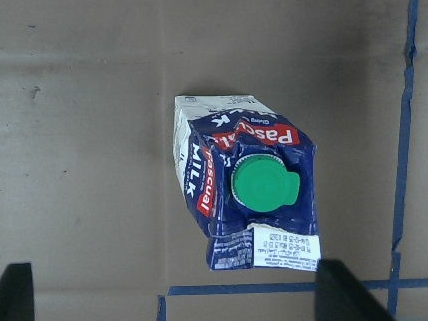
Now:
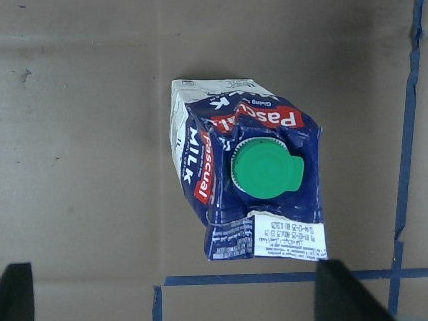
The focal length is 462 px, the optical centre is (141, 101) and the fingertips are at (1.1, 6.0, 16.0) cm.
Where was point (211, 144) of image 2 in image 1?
[213, 160]
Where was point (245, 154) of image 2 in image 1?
[244, 170]
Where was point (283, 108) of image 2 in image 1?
[280, 126]
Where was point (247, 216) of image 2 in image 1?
[247, 228]
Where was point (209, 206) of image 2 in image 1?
[211, 219]
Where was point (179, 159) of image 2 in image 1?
[182, 173]
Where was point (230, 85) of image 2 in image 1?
[231, 101]
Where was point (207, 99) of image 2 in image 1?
[209, 116]
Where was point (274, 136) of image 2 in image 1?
[272, 153]
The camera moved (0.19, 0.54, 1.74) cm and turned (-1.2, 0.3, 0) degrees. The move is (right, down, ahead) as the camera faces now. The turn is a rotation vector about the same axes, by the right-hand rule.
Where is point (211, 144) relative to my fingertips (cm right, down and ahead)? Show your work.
Same point in image 1: (213, 160)
Lens distortion: small
Without the rotation = (213, 160) rotated by (1.2, -0.3, 0) degrees = (210, 150)
Disparity in y = 150 − 144 = 6 px, too small to triangulate
Depth ≈ 25.1 cm
Right of the camera = (x − centre x) × depth / focal length = (211 − 141) × 25.1 / 462 = 3.8 cm
Down from the camera = (y − centre y) × depth / focal length = (144 − 101) × 25.1 / 462 = 2.3 cm
Offset = (right, down, depth) − fingertips = (3.8, 2.3, 25.1) − (1.1, 6.0, 16.0) = (2.7, -3.7, 9.1) cm
Would closing now pinch that exact spot? no
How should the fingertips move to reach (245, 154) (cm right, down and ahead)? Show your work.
Same point in image 1: (244, 170)
Lens distortion: small
Without the rotation = (244, 170) rotated by (1.2, -0.3, 0) degrees = (241, 160)
Disparity in y = 160 − 154 = 6 px, too small to triangulate
Depth ≈ 24.3 cm
Right of the camera = (x − centre x) × depth / focal length = (245 − 141) × 24.3 / 462 = 5.5 cm
Down from the camera = (y − centre y) × depth / focal length = (154 − 101) × 24.3 / 462 = 2.8 cm
Offset = (right, down, depth) − fingertips = (5.5, 2.8, 24.3) − (1.1, 6.0, 16.0) = (4.4, -3.2, 8.3) cm
Would closing now pinch that exact spot? no
